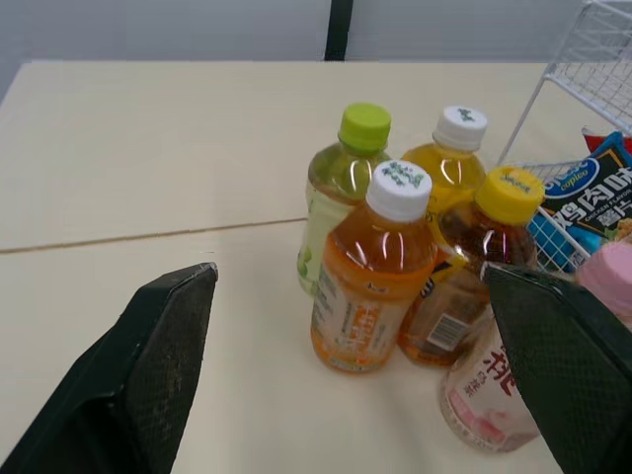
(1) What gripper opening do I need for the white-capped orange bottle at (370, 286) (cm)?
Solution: My estimate is 5.7 cm.
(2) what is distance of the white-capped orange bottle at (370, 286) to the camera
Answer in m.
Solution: It's roughly 0.204 m from the lens.
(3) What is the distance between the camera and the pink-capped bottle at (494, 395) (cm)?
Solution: Around 21.0 cm.
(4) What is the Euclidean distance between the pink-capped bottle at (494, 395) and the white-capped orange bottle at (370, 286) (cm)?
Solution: roughly 9.1 cm
